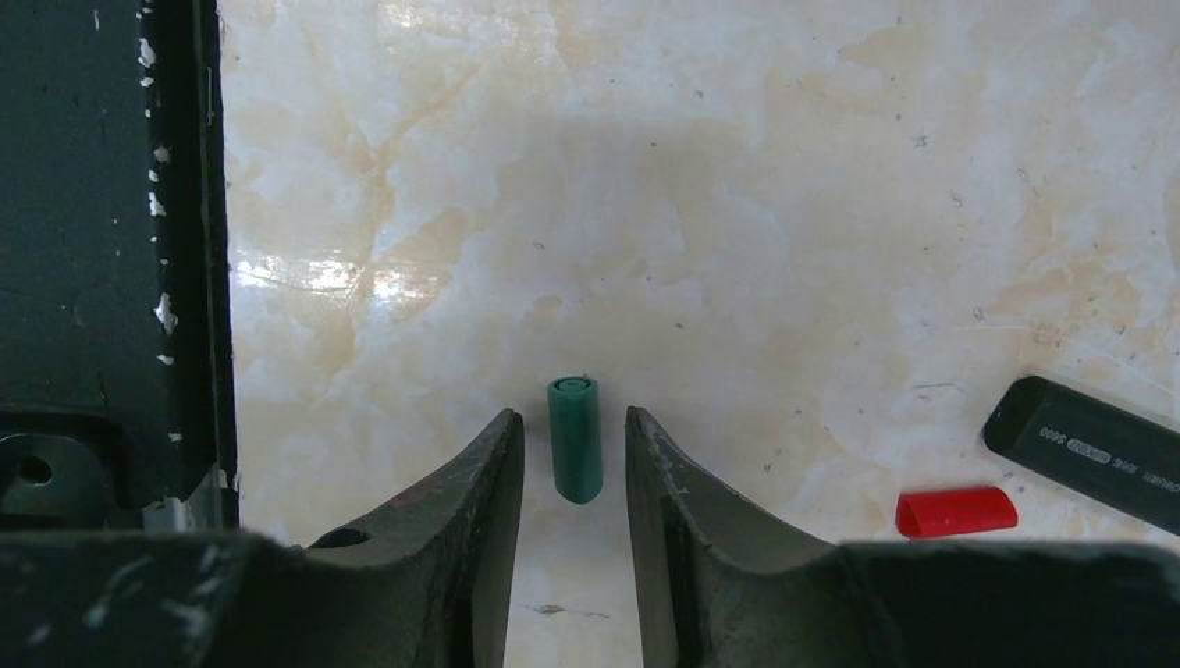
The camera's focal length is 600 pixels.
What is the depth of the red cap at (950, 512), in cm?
16.5
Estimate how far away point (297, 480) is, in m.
0.155
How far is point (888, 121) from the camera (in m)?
0.140
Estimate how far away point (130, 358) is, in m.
0.138
